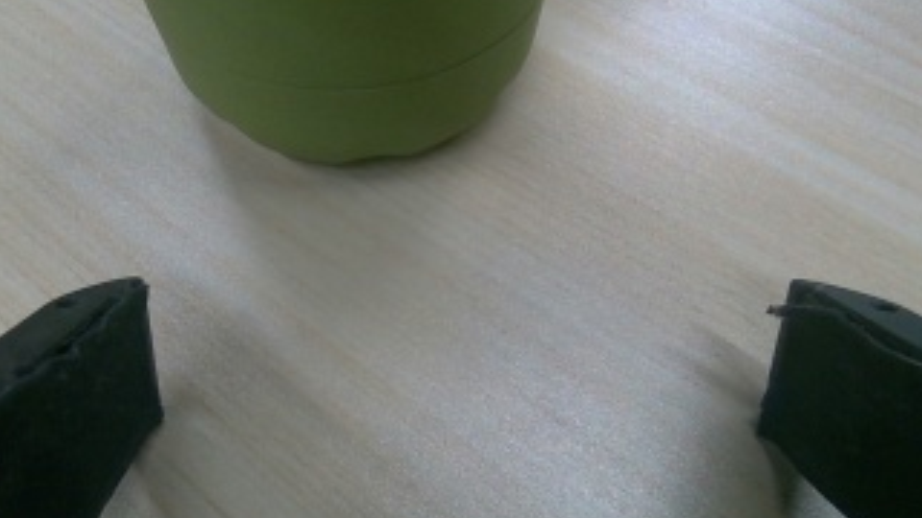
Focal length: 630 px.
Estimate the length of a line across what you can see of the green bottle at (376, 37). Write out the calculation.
Actual size ≈ 5.8 cm
Endpoints: (165, 37), (531, 37)
Size in pixels = 531 - 165 = 366 px
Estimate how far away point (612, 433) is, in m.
0.096
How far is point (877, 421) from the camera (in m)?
0.066
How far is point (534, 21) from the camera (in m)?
0.106
